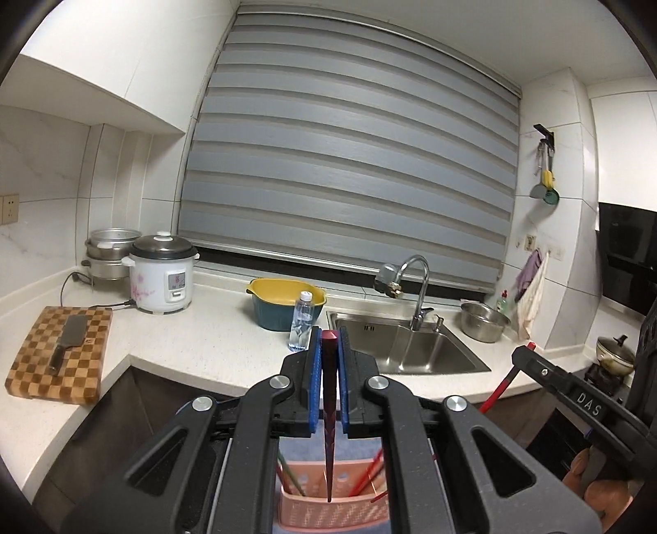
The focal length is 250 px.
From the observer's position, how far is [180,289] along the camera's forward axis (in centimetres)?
71.3

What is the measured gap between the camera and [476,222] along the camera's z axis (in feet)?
3.68

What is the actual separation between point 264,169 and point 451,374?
104.8cm

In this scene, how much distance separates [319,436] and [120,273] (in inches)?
32.50

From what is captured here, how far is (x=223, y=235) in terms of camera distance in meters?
1.03

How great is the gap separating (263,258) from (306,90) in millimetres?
785

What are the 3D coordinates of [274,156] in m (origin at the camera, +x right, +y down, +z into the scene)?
(-0.229, -0.462, 0.976)

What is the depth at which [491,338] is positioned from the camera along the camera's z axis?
0.95 metres

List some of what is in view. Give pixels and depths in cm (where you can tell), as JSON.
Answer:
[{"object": "rice cooker", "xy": [162, 275], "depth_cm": 65.1}, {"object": "water bottle", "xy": [302, 321]}, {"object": "yellow-and-teal bowl", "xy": [283, 300]}, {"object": "pink perforated basket", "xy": [333, 509]}, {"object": "dark red chopstick", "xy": [329, 411]}, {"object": "sink", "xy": [411, 349], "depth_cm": 104.7}]

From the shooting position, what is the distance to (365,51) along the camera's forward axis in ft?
2.88

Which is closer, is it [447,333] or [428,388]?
[428,388]

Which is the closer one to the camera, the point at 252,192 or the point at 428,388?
the point at 428,388

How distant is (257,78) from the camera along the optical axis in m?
0.88

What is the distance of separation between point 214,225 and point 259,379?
0.73 metres

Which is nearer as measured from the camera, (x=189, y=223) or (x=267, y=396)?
(x=267, y=396)

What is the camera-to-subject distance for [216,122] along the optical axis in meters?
0.91

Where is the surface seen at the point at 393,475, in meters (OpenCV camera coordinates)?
(0.016, 0.051, 0.045)

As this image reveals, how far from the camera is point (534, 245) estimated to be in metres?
0.95
